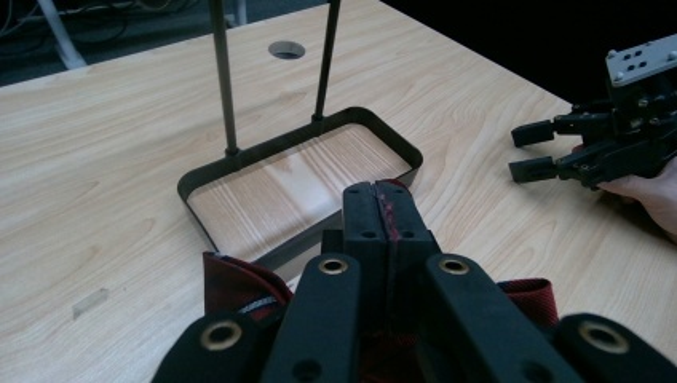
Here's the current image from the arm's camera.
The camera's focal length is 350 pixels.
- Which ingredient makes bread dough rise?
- Yeast
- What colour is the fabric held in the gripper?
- Dark red
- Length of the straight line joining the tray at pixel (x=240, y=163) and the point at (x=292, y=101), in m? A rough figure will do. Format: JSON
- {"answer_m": 0.13}
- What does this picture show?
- A black gripper holds some fabric over a wooden table with a dark-rimmed tray on it, while another black gripper is visible on the right.
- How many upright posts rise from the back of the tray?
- Two
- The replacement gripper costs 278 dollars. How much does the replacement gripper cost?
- It costs 278 dollars.
